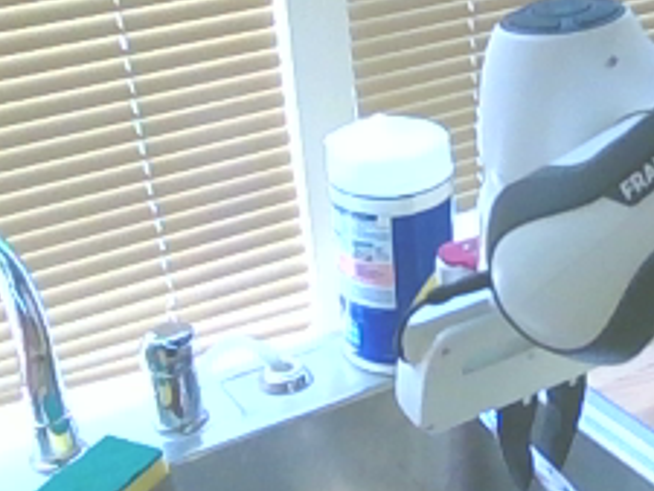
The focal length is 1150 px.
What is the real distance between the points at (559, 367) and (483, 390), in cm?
5.7
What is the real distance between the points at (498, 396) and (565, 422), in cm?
8.1
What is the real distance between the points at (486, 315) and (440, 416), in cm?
7.2
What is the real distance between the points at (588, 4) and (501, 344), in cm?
21.3
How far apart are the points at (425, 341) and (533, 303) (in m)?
0.153
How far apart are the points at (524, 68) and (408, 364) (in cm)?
20.0
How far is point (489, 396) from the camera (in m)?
0.718
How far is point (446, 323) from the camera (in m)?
0.678
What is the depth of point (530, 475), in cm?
78.9
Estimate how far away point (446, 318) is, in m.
0.682
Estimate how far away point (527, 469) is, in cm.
78.4
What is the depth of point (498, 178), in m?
0.649
